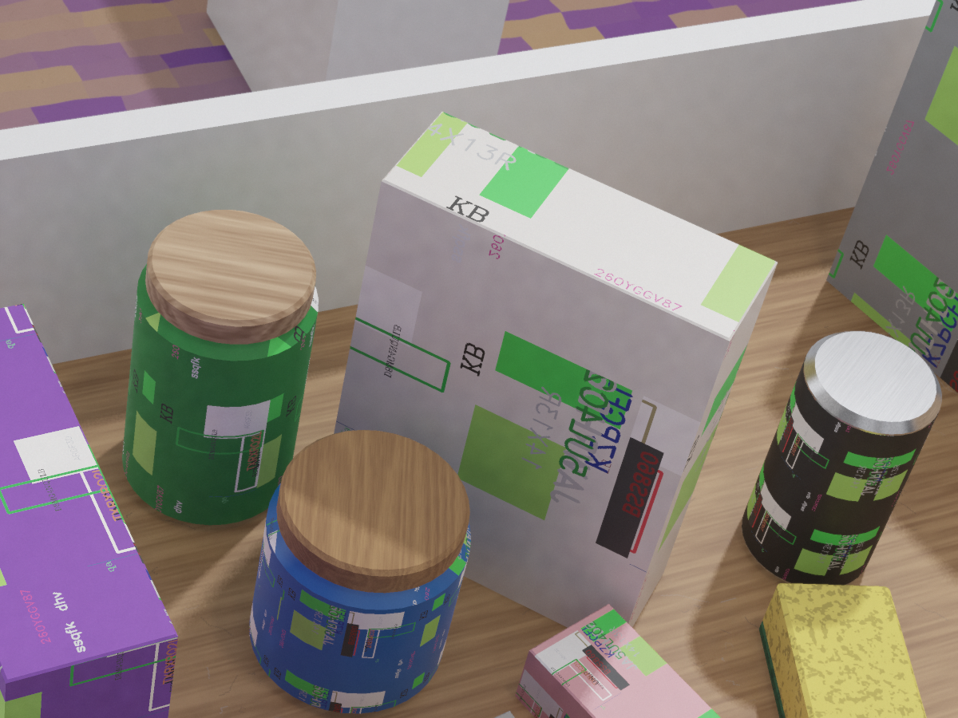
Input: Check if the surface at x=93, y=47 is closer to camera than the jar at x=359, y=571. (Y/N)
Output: N
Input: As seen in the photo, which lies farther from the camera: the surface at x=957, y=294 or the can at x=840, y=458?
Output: The surface at x=957, y=294
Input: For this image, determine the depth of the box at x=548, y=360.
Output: 0.945m
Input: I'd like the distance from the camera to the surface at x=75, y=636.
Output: 0.728m
